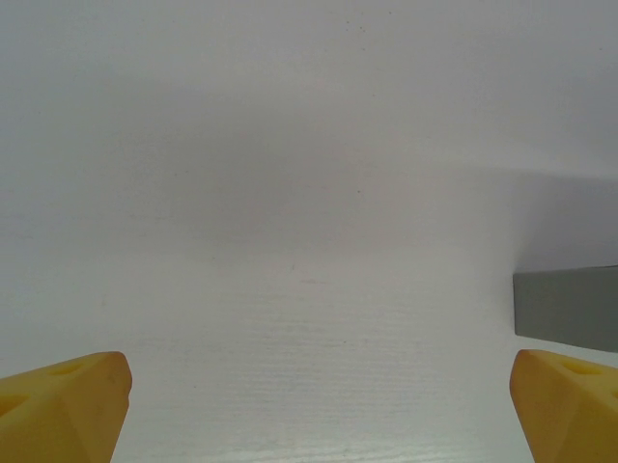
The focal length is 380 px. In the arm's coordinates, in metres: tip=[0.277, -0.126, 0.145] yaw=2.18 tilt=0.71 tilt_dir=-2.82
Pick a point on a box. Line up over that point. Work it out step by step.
Box: pixel (570, 309)
Where the gripper would land: (259, 339)
Gap right in the image: about 0.164 m
Gap up in the image: about 0.016 m
Image right, in the arm's axes = (cos(yaw), sin(yaw)) = (cos(2.18), sin(2.18)) = (-0.572, 0.820)
Image up, in the arm's axes = (-sin(yaw), cos(yaw)) = (-0.820, -0.572)
Move = gap right * image right + gap up * image up = 0.164 * (-0.572, 0.820) + 0.016 * (-0.820, -0.572) = (-0.107, 0.125) m
New position = tip + move = (0.277, -0.126) + (-0.107, 0.125) = (0.170, -0.001) m
Length of the move = sqrt((-0.107)^2 + 0.125^2) = 0.165 m
Already lined up (within 0.02 m)? 0.165 >= 0.02, so no
